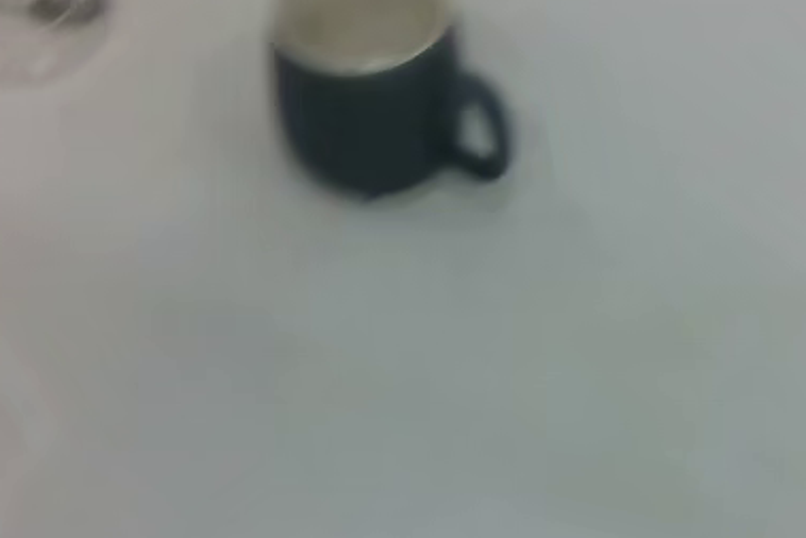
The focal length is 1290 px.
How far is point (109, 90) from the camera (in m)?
0.673
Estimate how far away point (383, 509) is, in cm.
57.1
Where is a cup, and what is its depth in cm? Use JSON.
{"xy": [373, 88], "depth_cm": 56.6}
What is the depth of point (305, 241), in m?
0.633
